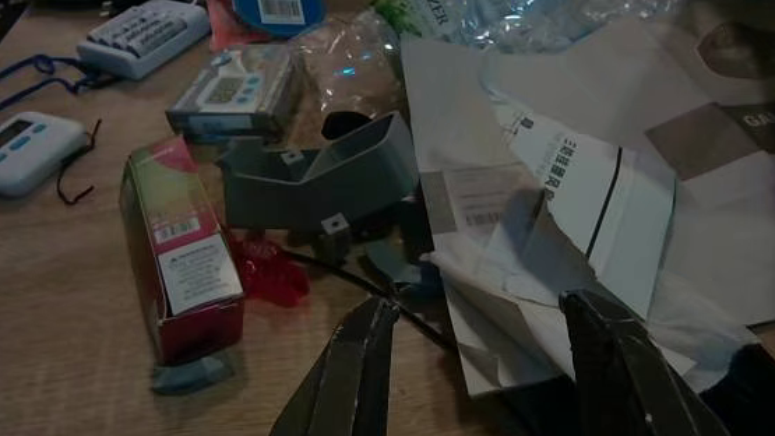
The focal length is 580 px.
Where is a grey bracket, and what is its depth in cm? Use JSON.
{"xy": [324, 173], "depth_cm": 25.2}
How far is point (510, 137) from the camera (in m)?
0.22
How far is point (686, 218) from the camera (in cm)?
22.4
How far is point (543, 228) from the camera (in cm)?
22.3
